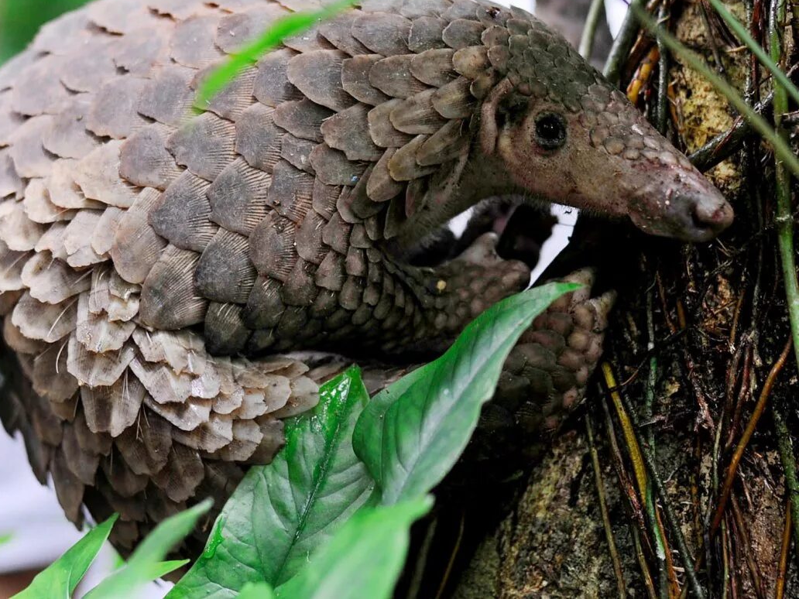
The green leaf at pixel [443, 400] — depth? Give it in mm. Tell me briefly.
From the lens, the green leaf at pixel [443, 400] is about 405 mm away.
